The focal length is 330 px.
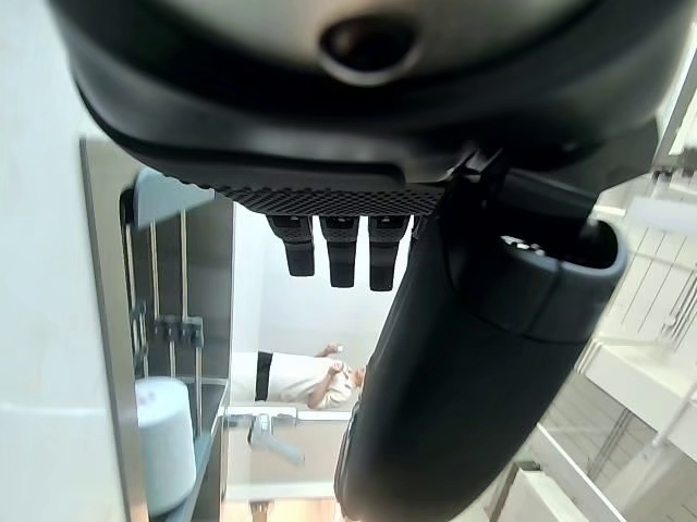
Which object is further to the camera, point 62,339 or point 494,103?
point 62,339

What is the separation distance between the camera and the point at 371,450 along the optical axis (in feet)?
0.249

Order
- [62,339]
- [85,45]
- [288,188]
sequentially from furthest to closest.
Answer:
1. [62,339]
2. [288,188]
3. [85,45]

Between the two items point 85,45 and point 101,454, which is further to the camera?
point 101,454

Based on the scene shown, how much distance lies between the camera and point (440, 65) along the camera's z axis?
47 mm

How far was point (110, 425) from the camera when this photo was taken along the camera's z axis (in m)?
0.191

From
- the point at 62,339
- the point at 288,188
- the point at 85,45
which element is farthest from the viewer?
the point at 62,339

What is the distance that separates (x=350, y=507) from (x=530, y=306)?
7.3 cm

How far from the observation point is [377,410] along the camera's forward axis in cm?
7.4

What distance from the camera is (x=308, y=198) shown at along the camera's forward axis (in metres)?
0.079

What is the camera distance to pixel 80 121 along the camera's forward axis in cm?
13.1

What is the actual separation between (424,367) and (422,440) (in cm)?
1.8

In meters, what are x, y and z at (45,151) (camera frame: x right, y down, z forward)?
(-0.114, -0.043, 0.116)

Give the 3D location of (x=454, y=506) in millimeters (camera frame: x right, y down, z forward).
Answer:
(21, 54, 77)

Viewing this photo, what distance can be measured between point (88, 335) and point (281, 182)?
0.511 feet

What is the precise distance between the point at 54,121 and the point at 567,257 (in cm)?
16.8

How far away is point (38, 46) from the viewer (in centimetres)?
10.4

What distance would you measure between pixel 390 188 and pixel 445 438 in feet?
0.177

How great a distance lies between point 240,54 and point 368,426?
75 millimetres

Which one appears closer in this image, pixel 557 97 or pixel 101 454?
pixel 557 97

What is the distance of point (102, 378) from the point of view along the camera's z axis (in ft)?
0.581

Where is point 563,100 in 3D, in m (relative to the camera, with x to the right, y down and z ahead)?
(0.029, -0.025, 0.048)

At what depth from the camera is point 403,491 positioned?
0.247 ft
